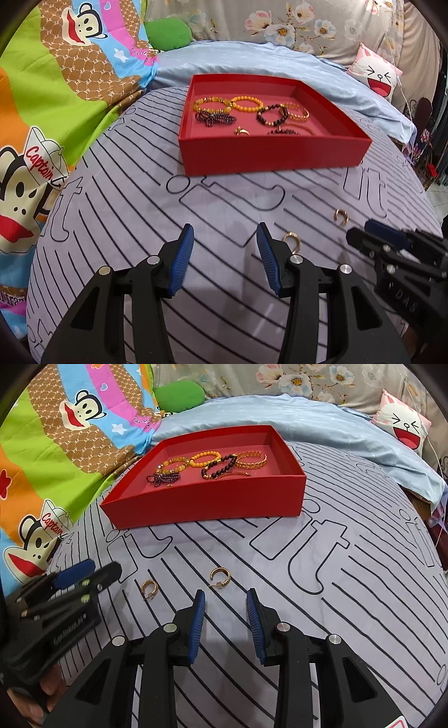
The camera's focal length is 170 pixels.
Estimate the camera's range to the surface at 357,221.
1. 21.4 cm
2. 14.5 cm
2
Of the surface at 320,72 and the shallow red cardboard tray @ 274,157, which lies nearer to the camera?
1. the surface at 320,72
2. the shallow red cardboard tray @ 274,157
2
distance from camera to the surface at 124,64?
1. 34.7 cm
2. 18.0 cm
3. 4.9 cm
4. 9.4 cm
1
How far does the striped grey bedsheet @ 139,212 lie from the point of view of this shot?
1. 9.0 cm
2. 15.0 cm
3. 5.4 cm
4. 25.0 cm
2
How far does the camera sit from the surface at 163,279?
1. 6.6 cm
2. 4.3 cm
1
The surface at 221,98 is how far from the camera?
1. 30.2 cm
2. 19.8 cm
1
